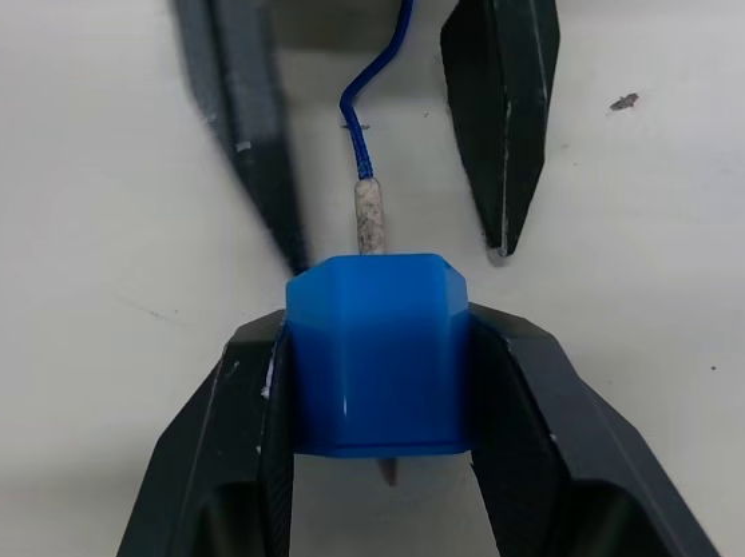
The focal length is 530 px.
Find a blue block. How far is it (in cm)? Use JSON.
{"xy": [375, 369], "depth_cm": 7.6}
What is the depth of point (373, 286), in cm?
7.9
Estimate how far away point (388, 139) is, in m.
0.116
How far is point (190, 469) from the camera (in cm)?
6.1
